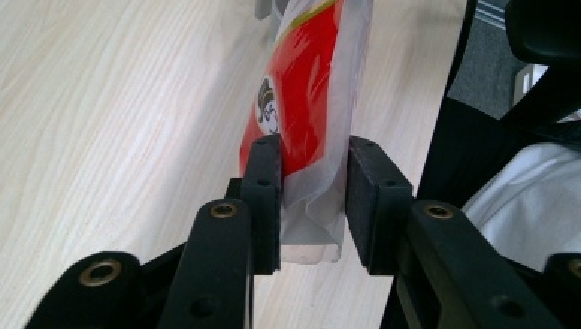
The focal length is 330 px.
camera depth of the pouch seen at 308,74 (centimeters) = 11.7
closer to camera (point 5,145 vs point 283,74) = point 283,74
point 320,81 camera range (centimeters) = 11.1
distance between point 323,310 and the pouch seen at 308,74 (centimeters) = 24.9
point 239,136 distance to camera (centimeters) = 33.4
